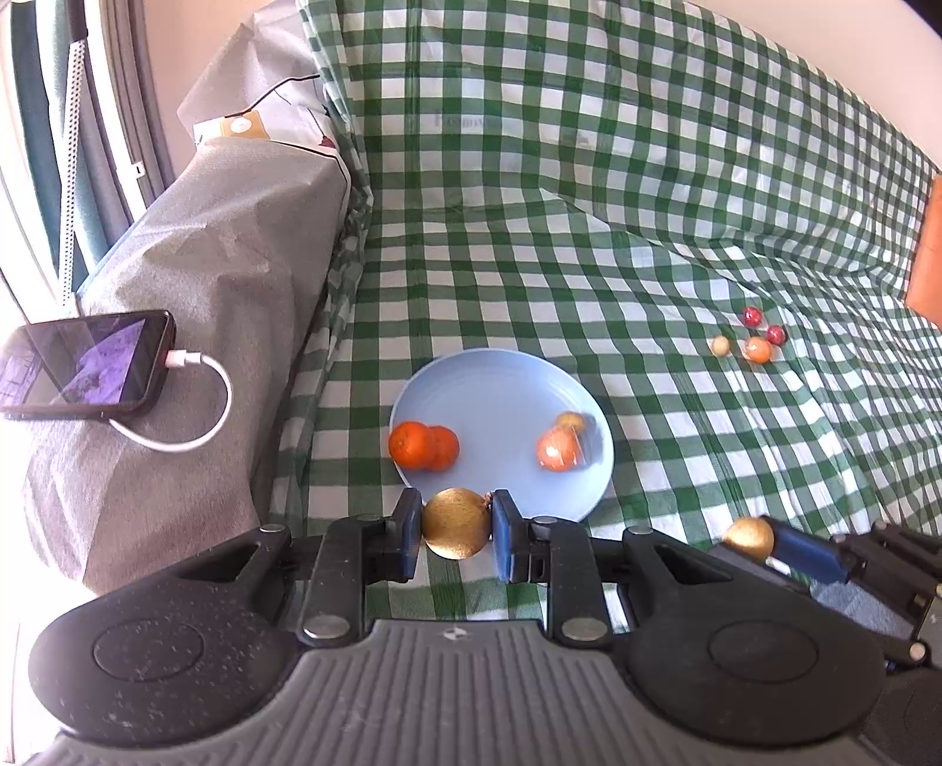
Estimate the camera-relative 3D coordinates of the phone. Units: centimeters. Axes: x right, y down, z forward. (-22.4, -1.5, 19.5)
